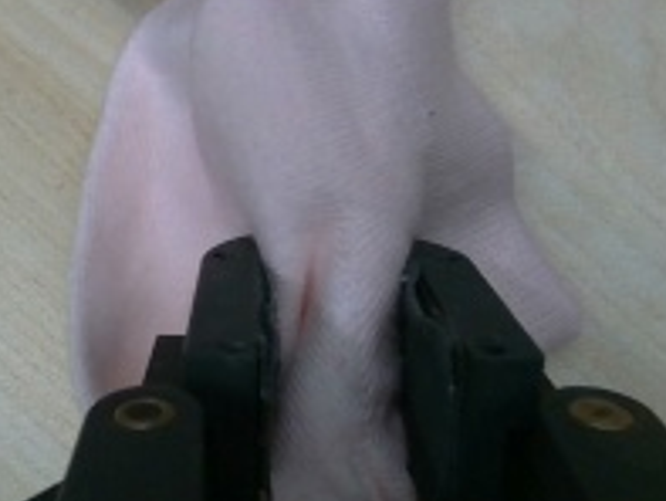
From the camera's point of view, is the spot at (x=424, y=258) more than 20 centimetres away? Nope
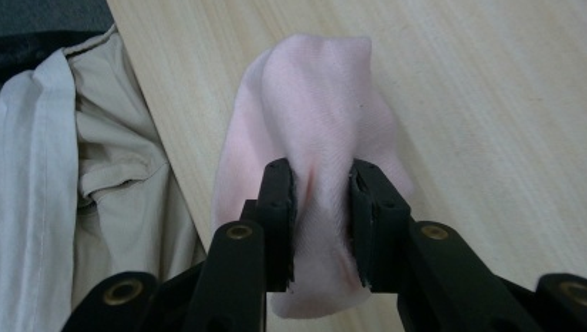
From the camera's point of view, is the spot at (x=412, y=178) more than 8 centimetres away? Yep
